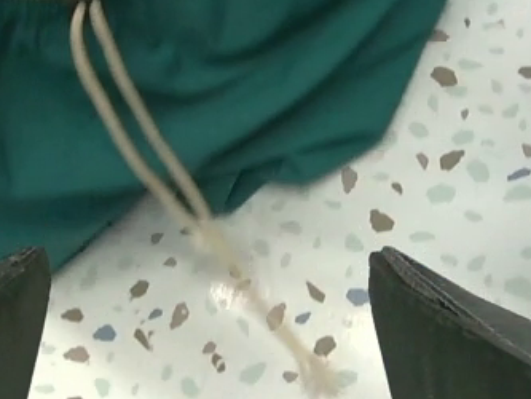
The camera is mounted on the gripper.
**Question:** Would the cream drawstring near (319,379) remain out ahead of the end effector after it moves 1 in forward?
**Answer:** yes

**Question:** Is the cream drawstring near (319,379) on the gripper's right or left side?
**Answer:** right

